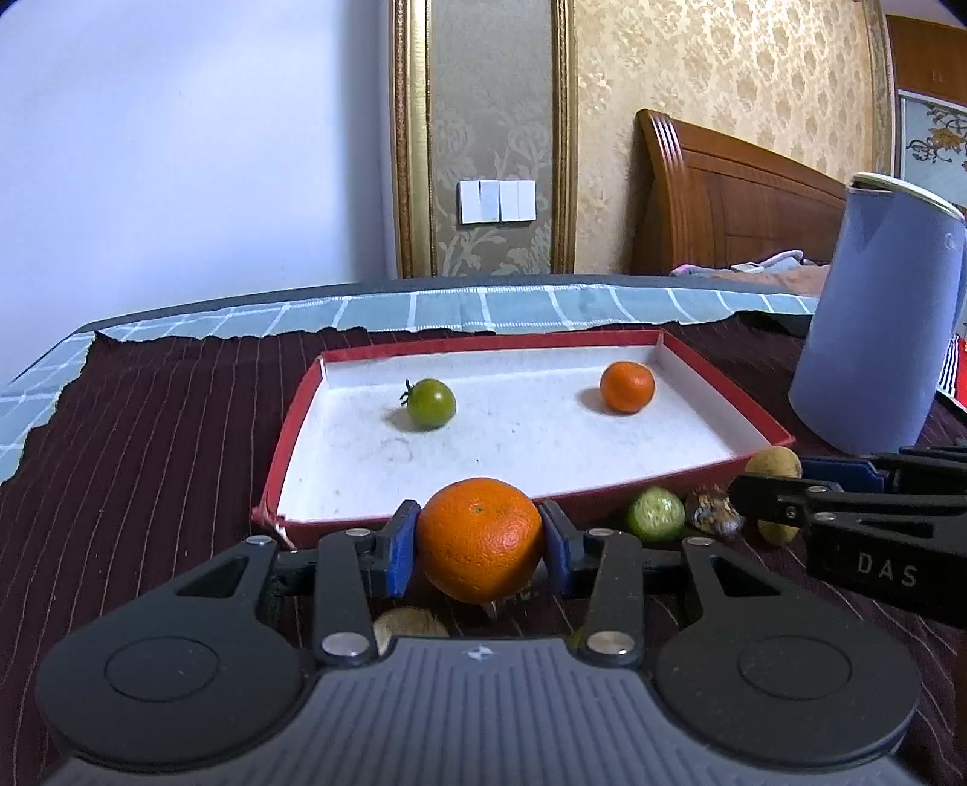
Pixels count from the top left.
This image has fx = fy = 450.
[request] If a curtain were drawn across the photo starting from the left edge, would the striped dark cloth at x=151, y=436 be hidden before the centre is?
[reply] Yes.
[request] Would pulling the red tray at x=290, y=448 to the right bring it closer to the centre of the photo?
[reply] Yes.
[request] Once the picture is given a quarter turn to the left, is the green fruit at x=655, y=514 positioned higher or lower than the pale fruit at x=411, y=623?
[reply] Higher.
[request] Ranking the objects by how close they appear to the image's bottom edge, closest first, does the green tomato at x=430, y=404 rank above the pale fruit at x=411, y=623?
[reply] No.
[request] If y increases upward from the bottom of the image, is the y of the small orange at x=627, y=387 minus the y of the pale fruit at x=411, y=623 negative or positive?
[reply] Positive.
